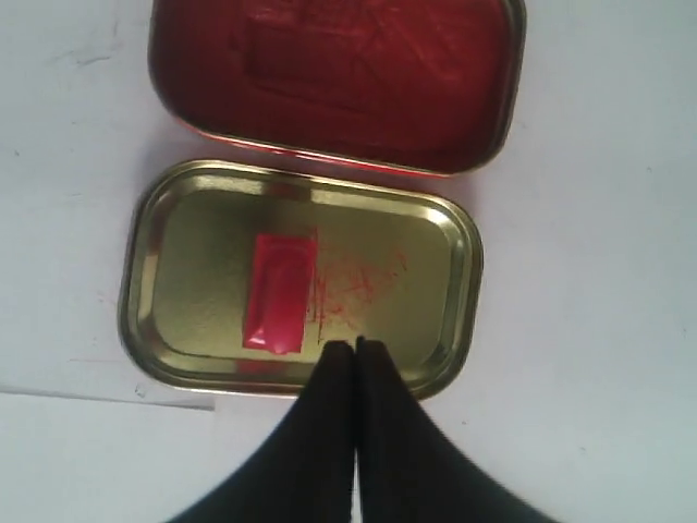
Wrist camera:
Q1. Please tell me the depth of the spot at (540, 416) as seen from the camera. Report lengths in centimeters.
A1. 24.0 cm or so.

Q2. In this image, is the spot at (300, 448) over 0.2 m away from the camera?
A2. No.

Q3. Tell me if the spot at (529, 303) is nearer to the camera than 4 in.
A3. No.

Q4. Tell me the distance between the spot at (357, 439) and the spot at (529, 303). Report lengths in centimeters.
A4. Estimated: 16.2 cm.

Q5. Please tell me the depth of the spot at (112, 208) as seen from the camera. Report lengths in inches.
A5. I'd say 8.1 in.

